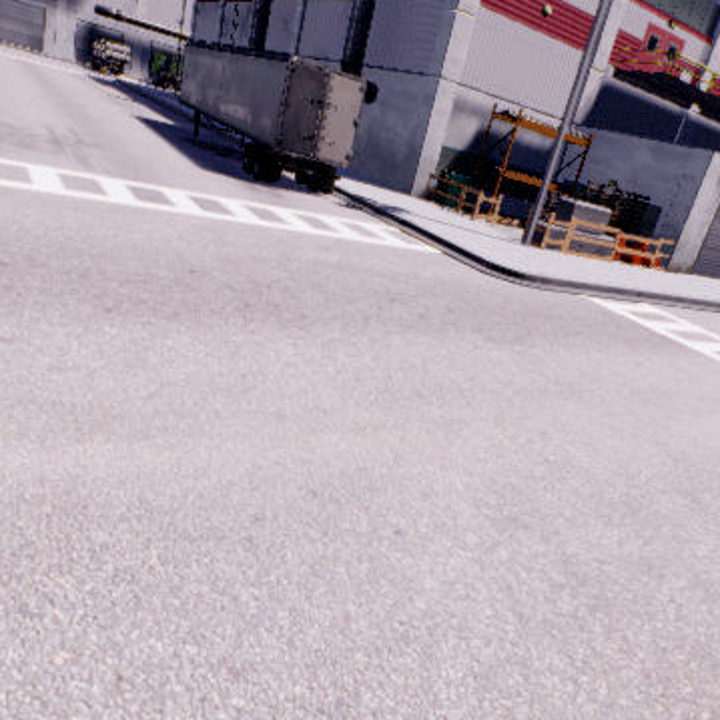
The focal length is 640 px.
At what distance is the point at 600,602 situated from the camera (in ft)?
15.4

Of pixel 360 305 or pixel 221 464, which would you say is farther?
pixel 360 305

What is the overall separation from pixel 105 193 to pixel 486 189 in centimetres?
1858

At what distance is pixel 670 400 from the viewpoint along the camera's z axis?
10.1 m

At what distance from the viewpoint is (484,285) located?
15.2 m

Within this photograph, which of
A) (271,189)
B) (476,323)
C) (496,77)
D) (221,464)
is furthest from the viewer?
(496,77)

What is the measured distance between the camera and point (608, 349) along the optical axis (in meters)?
12.2

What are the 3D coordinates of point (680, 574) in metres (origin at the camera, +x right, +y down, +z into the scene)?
(2.81, 1.88, 5.29)

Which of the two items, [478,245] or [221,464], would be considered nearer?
[221,464]

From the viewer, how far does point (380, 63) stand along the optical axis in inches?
1233

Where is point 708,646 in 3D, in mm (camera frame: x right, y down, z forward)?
(2598, 2133, 4460)

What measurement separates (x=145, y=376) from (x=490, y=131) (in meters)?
26.1

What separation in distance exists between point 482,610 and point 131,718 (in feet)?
7.55

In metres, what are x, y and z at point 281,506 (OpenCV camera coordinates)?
(-0.59, 1.15, 5.02)

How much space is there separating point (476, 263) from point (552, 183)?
15.1 meters

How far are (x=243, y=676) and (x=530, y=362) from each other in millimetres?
7742

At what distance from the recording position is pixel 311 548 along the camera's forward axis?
15.1 ft

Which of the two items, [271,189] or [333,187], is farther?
[333,187]

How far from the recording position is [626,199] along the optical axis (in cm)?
2618

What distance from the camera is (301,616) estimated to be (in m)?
3.96

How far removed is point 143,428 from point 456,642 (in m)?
3.22

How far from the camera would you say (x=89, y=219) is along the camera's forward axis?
12.1 metres

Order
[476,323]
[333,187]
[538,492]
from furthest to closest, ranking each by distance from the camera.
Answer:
[333,187], [476,323], [538,492]
